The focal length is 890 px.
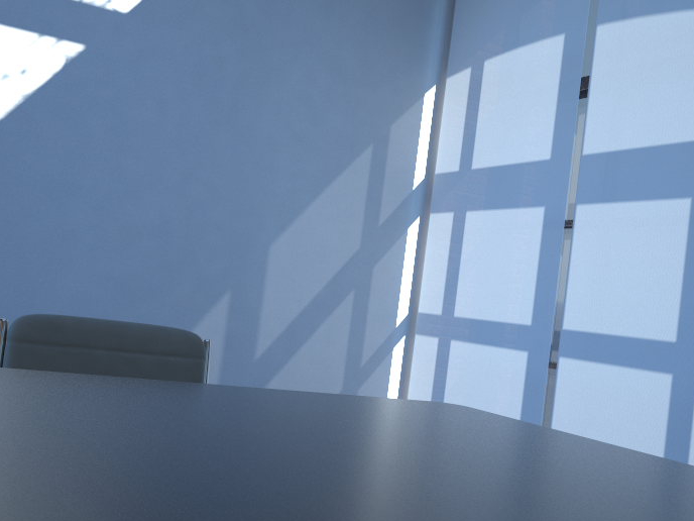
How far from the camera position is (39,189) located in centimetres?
455

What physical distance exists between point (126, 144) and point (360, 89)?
1502 millimetres

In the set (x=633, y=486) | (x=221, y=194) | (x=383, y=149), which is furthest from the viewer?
(x=383, y=149)

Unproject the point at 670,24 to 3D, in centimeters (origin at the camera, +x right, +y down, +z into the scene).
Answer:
(147, -107, 410)

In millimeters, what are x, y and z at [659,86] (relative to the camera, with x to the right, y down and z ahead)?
(1419, -791, 4108)

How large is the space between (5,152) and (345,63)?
2.06m

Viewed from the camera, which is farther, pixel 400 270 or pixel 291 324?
pixel 400 270

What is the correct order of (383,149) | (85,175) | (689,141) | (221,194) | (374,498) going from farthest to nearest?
(383,149), (221,194), (85,175), (689,141), (374,498)

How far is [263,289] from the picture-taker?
5.16 meters

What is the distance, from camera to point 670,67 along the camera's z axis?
406 cm

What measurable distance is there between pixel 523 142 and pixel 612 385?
4.81 feet

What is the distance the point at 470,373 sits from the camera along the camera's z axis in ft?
16.5

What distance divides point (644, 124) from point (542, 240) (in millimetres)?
806

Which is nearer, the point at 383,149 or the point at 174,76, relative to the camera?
the point at 174,76

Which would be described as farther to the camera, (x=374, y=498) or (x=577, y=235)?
(x=577, y=235)

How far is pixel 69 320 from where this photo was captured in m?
2.23

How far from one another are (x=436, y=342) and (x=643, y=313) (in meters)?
1.57

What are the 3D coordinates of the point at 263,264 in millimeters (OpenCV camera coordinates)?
(-482, 20, 5162)

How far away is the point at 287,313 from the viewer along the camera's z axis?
17.2 feet

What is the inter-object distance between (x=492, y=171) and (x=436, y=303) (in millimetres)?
872

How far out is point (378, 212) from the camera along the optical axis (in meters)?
5.53

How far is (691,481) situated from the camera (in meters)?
1.56

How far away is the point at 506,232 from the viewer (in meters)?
4.91
